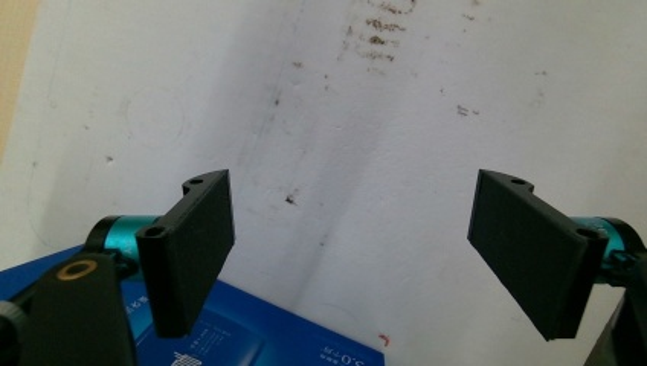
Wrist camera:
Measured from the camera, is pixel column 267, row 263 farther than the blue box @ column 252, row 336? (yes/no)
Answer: Yes
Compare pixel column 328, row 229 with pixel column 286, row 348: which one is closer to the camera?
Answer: Pixel column 286, row 348, I think.
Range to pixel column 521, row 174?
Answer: Roughly 24.3 cm.
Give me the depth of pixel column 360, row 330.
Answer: Around 26.8 cm.
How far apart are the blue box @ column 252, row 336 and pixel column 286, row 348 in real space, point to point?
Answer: 2.4 cm or so.
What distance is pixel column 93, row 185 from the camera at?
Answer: 27.8 cm from the camera.
